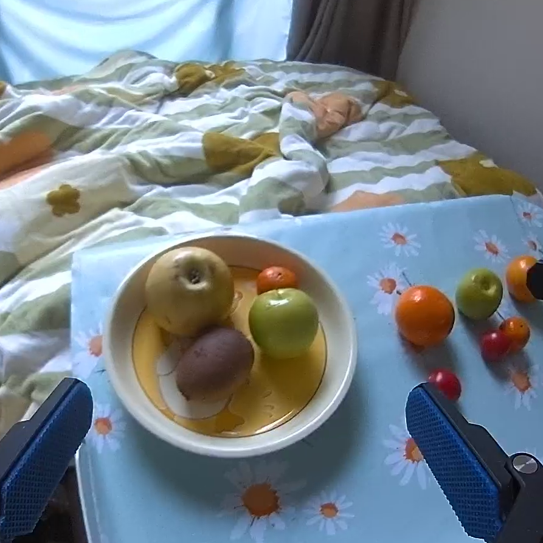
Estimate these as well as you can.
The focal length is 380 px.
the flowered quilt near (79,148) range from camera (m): 0.75
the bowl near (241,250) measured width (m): 0.19
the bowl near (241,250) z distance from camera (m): 0.35
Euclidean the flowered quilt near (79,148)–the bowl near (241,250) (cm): 61
